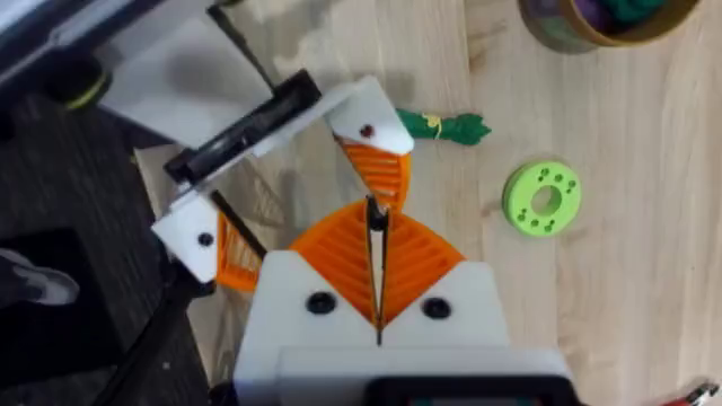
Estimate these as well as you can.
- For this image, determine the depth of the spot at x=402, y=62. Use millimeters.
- 431 mm.
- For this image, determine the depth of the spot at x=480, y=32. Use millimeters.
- 433 mm.
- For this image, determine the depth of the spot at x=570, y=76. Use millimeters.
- 458 mm.
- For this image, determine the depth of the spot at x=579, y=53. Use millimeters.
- 453 mm.
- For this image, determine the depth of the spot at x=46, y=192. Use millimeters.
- 1278 mm.
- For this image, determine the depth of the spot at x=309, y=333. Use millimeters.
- 127 mm.
